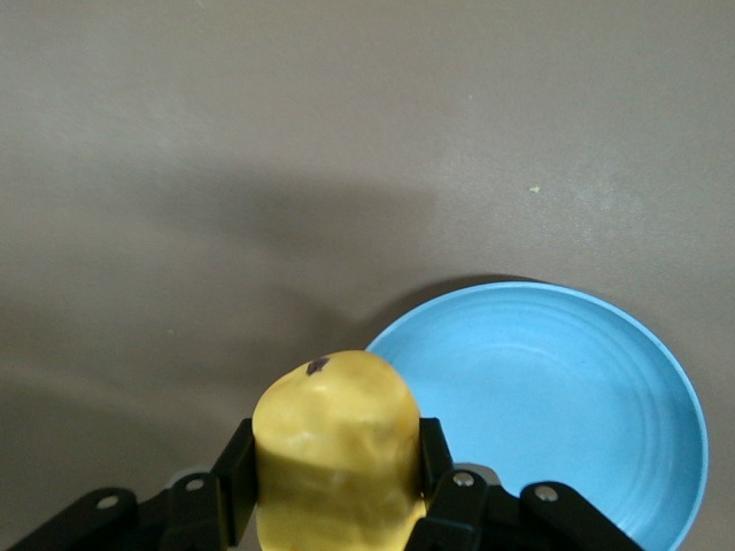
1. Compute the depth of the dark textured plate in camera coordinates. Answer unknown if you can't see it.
unknown
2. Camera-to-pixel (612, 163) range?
~0.227m
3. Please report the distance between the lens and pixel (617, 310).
~0.214m
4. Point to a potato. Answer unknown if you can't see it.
(334, 448)
